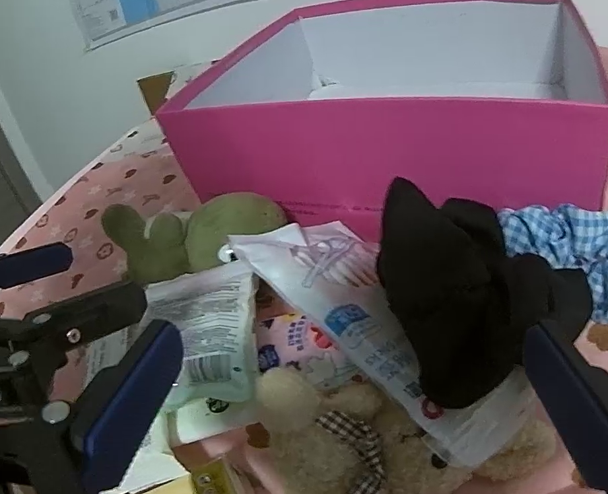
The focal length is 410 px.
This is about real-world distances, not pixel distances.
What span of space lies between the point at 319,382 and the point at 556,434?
0.110 meters

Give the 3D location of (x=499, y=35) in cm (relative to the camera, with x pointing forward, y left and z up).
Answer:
(32.4, -18.7, 20.5)

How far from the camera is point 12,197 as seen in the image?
1203 mm

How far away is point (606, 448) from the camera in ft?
0.185

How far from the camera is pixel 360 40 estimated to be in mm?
400

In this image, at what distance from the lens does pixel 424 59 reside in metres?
0.382

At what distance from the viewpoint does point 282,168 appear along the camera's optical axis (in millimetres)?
251

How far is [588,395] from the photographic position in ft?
0.221

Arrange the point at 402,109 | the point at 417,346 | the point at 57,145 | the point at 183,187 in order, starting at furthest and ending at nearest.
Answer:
the point at 57,145 → the point at 183,187 → the point at 402,109 → the point at 417,346

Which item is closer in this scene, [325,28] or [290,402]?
[290,402]

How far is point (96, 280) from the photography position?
1.049 ft

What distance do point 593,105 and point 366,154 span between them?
12.1cm

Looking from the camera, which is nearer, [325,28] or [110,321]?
[110,321]

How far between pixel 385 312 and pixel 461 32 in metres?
0.318

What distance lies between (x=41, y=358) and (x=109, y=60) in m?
0.762

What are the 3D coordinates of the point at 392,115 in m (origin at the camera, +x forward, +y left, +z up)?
(0.188, -0.043, 0.064)

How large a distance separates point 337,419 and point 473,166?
0.446ft

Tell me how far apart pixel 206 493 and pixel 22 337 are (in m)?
0.097

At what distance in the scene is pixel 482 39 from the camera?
33.5 cm

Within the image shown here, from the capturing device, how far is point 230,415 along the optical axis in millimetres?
168

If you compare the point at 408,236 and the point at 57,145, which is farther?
the point at 57,145

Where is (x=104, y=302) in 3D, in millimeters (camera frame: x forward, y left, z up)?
(143, 77, -22)

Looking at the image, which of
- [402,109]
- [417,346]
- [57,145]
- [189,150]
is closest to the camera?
[417,346]
